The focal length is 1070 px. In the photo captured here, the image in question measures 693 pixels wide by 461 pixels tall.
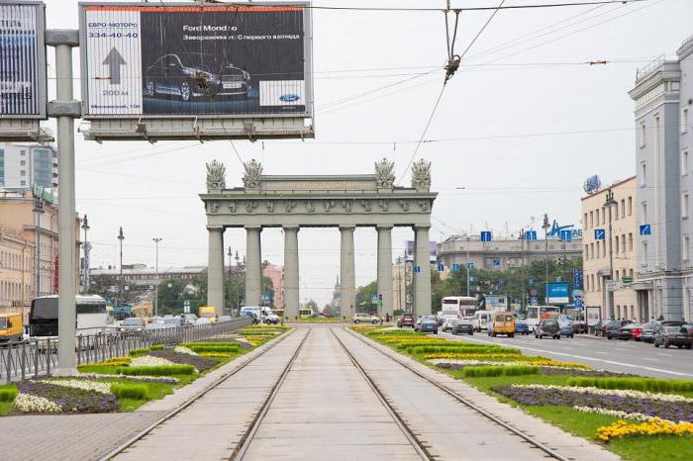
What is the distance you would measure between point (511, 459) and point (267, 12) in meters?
21.2

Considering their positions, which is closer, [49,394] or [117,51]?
[49,394]

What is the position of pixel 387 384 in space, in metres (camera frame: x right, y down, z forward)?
(1.11, 4.15, 28.75)

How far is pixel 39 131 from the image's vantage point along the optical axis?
30.6m

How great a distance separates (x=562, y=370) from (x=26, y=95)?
17298 mm

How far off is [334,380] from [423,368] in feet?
22.2

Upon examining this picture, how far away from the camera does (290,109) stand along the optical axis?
108ft

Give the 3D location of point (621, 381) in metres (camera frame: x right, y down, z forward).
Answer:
(6.28, 3.45, 24.38)

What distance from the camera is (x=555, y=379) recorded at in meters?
27.7

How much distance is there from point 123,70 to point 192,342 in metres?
27.9

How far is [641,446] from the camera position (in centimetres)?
1452

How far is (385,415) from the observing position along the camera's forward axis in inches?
778

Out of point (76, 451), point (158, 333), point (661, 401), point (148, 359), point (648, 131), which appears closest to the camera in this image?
point (76, 451)

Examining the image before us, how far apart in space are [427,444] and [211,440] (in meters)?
3.32

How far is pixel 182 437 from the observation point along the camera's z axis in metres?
16.7

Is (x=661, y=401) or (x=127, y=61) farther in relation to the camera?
(x=127, y=61)

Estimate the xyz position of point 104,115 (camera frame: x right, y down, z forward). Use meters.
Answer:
(-7.06, -3.37, 31.09)

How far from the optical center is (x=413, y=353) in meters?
47.3

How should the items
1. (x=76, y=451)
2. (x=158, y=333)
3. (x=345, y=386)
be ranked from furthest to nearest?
(x=158, y=333) > (x=345, y=386) > (x=76, y=451)

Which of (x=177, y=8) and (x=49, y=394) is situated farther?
(x=177, y=8)

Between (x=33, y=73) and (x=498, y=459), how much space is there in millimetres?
20754

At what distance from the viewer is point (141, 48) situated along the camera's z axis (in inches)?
1233

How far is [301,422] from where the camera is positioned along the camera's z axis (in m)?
18.6
